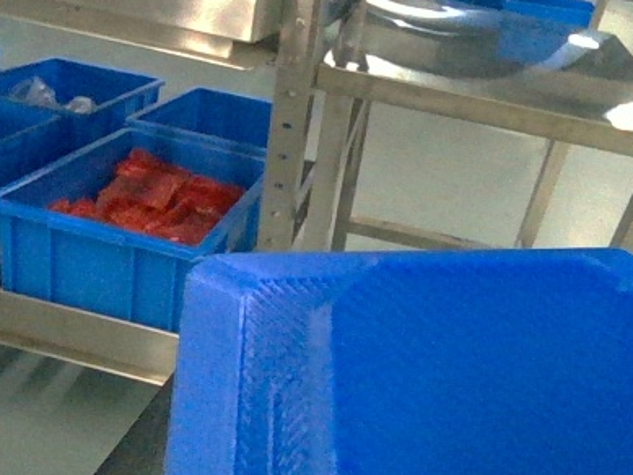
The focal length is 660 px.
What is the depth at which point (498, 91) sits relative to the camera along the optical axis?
3.070ft

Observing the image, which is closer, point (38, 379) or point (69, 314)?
point (69, 314)

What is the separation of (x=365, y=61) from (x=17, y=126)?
868mm

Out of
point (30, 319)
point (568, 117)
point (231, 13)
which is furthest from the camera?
point (30, 319)

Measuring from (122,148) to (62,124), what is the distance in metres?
0.17

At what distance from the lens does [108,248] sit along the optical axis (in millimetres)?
989

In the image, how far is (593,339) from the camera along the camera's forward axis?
0.06 meters

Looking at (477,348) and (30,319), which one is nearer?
(477,348)

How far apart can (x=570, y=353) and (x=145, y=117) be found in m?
1.54

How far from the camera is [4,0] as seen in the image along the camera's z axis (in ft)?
2.55

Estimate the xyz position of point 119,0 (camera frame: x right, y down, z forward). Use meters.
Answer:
(-0.225, -0.272, 0.749)

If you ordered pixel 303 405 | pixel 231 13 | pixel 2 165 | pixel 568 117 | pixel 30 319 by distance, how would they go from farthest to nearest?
pixel 2 165 → pixel 30 319 → pixel 568 117 → pixel 231 13 → pixel 303 405

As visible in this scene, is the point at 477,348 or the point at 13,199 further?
the point at 13,199

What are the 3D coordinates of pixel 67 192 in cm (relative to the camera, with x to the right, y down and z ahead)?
(-45.0, -8.2, 120.4)

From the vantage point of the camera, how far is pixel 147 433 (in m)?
0.08

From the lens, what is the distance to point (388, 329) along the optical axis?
0.06m

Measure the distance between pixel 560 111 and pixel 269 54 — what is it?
408 millimetres

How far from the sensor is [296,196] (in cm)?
102.3

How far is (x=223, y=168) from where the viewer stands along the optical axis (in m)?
1.41

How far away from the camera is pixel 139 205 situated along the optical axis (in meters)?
1.25

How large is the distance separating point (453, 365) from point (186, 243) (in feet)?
3.56

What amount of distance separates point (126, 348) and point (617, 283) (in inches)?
41.17

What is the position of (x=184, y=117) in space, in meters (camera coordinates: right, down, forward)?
(-0.353, -0.322, 1.770)
